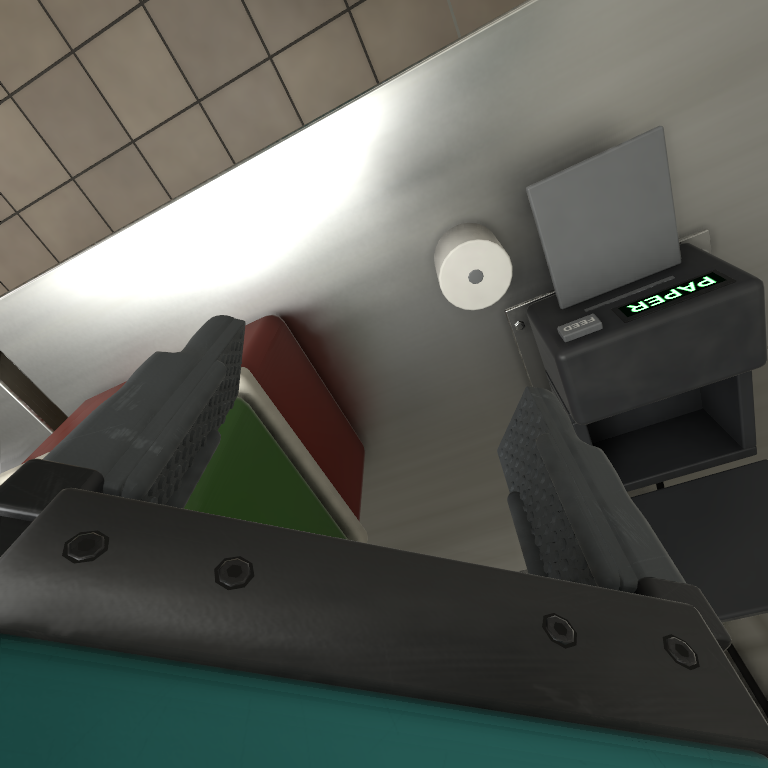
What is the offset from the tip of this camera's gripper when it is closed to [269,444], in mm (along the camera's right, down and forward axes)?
(-83, 43, 187)

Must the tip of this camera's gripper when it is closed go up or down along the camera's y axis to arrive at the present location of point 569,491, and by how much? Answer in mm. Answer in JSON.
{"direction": "down", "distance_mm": 23}

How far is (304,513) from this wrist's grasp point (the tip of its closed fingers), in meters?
0.229

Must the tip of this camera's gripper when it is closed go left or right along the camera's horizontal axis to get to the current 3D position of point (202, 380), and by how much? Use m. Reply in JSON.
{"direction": "left", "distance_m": 0.042}

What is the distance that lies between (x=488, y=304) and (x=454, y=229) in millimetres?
74

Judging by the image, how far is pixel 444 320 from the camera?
0.461 metres

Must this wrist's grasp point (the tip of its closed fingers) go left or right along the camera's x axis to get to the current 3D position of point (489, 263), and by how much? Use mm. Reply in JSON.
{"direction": "right", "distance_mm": 86}

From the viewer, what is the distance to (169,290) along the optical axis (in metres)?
0.450

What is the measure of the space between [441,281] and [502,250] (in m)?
0.053

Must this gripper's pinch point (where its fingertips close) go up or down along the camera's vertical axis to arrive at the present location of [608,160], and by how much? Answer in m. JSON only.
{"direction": "up", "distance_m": 0.167}

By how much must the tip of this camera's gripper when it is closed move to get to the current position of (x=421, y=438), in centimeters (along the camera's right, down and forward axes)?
(4.5, 6.2, 38.8)

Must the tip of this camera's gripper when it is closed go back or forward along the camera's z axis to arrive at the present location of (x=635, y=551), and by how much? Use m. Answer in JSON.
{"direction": "back", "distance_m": 0.061}

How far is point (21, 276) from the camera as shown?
52.50 inches

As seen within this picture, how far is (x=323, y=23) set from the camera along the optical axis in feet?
3.335

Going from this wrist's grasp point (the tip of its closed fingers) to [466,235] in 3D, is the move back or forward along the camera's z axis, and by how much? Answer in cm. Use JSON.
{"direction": "forward", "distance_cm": 22.3}

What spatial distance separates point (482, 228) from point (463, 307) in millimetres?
71

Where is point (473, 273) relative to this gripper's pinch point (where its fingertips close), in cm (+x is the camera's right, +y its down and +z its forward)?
(7.4, -9.2, 22.2)

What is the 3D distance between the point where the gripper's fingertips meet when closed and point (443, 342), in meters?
0.330

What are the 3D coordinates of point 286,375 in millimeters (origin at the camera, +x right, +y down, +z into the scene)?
(-87, -8, 412)

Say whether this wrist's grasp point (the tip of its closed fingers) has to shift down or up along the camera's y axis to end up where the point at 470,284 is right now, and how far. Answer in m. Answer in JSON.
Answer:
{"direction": "up", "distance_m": 0.084}
